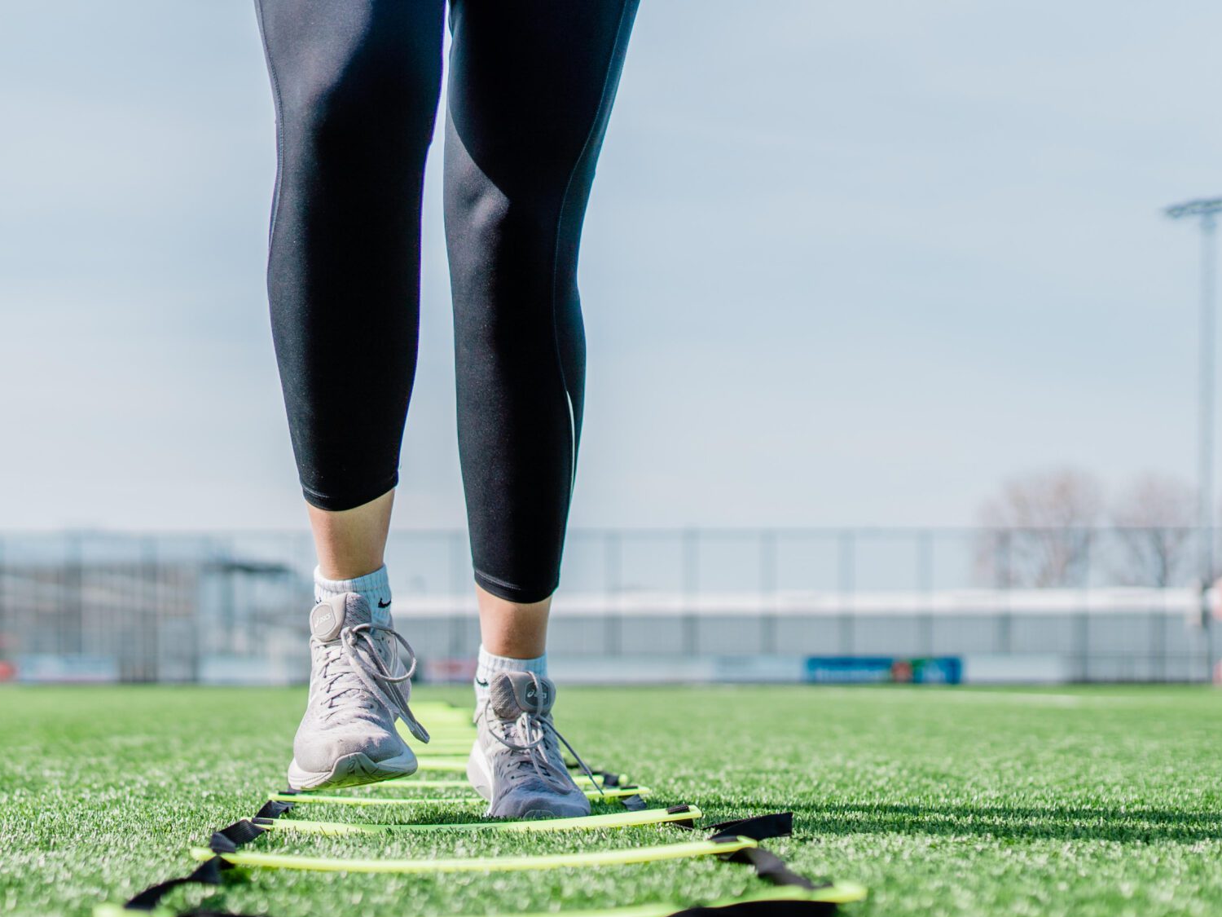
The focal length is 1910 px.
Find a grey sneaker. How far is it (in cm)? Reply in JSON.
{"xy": [354, 699], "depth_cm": 165.0}
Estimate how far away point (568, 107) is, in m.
1.60
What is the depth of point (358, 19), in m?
1.48
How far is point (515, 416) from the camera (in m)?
1.66
